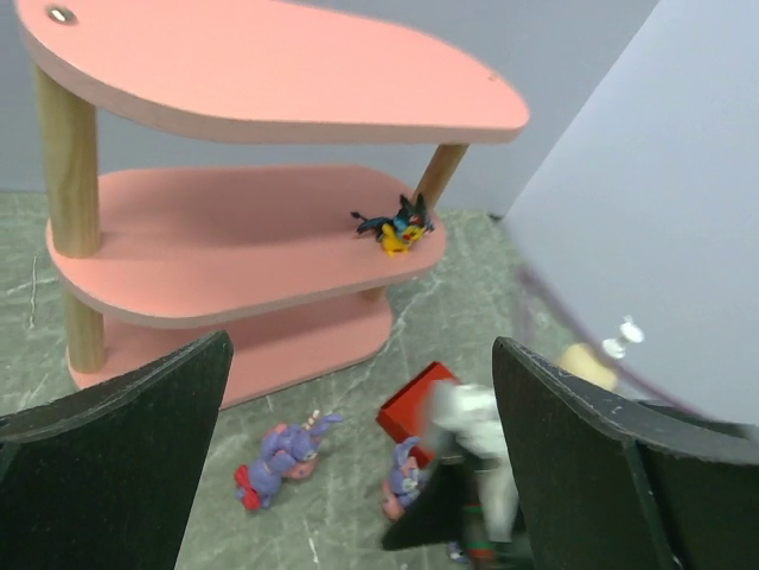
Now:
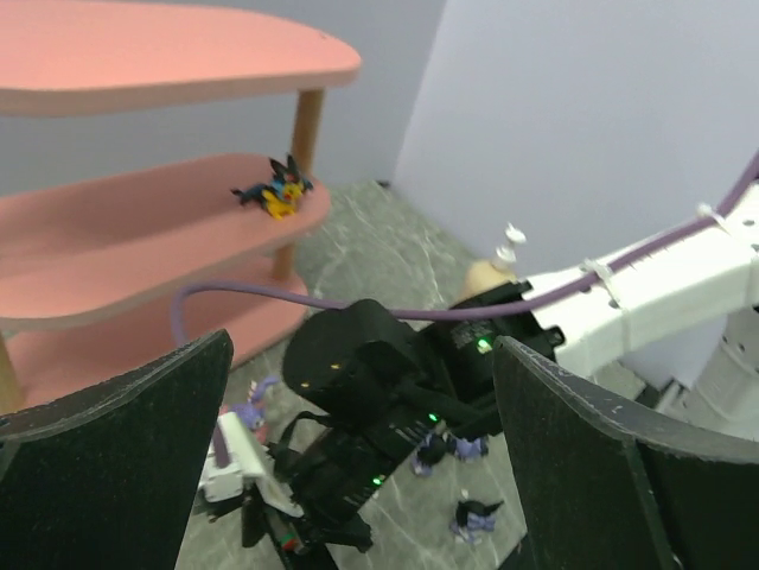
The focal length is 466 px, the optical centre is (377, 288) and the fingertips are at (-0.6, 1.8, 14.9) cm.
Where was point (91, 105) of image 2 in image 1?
[248, 135]
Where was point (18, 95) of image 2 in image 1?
[182, 117]
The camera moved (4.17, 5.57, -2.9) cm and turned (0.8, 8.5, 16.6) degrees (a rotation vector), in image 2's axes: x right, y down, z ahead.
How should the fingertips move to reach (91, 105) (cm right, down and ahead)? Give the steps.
Match in image 1: (248, 135)
Lens distortion: small
With the camera's turn undone = (248, 135) rotated by (-0.8, -8.5, -16.6) degrees = (131, 189)
Shift in y = 189 - 105 = 84 px
Pixels from centre = 189 - 288 = -99 px
Depth = (focal length · move down - pixels from centre · move ahead) / shift = (466 · 5.57 - (-99) · (-2.9)) / 84 = (2595.62 - 287.1) / 84 = 2308.52 / 84 = 27.5 cm
Right of the camera ≈ -17.1 cm
Down from the camera ≈ -10.9 cm
Offset = (right, down, depth) - fingertips = (-17.1, -10.9, 27.5) - (-0.6, 1.8, 14.9) = (-16.5, -12.7, 12.6) cm
If I closed now, would that point be between the fingertips? no
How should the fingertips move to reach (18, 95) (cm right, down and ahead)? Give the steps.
Match in image 1: (182, 117)
Lens distortion: small
With the camera's turn undone = (182, 117) rotated by (-0.8, -8.5, -16.6) degrees = (52, 188)
Shift in y = 188 - 95 = 93 px
Pixels from centre = 188 - 288 = -100 px
Depth = (focal length · move down - pixels from centre · move ahead) / shift = (466 · 5.57 - (-100) · (-2.9)) / 93 = (2595.62 - 290) / 93 = 2305.62 / 93 = 24.8 cm
Right of the camera ≈ -19.4 cm
Down from the camera ≈ -10.4 cm
Offset = (right, down, depth) - fingertips = (-19.4, -10.4, 24.8) - (-0.6, 1.8, 14.9) = (-18.8, -12.2, 9.9) cm
If I closed now, would that point be between the fingertips? no
